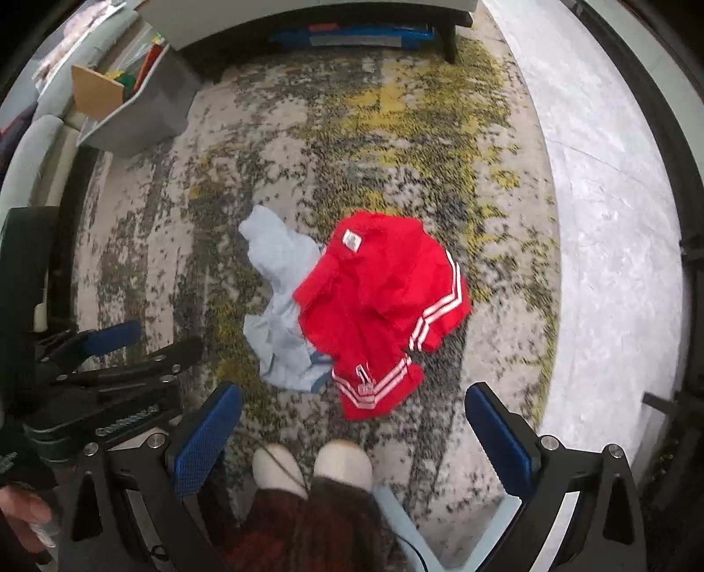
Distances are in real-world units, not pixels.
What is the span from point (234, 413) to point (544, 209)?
0.582 meters

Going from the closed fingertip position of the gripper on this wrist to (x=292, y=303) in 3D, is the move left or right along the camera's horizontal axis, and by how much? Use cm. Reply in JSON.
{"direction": "left", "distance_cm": 9.2}

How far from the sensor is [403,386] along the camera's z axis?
0.439 m

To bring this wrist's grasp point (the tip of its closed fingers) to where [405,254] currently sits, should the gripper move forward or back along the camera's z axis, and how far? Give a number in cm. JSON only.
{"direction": "forward", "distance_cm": 28.0}

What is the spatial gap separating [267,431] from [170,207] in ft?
1.815

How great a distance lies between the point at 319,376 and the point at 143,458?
1.365ft

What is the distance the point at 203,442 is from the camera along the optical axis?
0.250 feet

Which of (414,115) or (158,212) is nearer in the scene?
(414,115)

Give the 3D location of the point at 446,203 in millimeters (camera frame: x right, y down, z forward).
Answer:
(171, -181, 439)

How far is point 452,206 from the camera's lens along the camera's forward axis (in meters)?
0.438

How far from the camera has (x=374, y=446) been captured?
45.8 centimetres

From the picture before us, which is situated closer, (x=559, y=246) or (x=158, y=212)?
(x=559, y=246)

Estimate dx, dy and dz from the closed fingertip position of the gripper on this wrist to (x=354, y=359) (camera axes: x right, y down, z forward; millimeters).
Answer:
(5, 51, 311)

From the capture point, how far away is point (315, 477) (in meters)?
0.430

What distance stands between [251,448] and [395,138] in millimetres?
691

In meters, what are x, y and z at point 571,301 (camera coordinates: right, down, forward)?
(0.436, -0.009, 0.409)

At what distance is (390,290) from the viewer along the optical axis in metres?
0.406

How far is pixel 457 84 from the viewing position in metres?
0.430

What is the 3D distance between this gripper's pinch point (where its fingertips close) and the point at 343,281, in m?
0.319

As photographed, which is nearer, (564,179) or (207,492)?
(564,179)

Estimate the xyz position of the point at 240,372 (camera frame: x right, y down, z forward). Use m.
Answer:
(-0.214, 0.128, 0.489)

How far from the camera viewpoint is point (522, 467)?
0.199ft

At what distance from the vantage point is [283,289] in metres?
0.419

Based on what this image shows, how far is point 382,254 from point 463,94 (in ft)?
1.438

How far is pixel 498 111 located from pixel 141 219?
0.902 metres
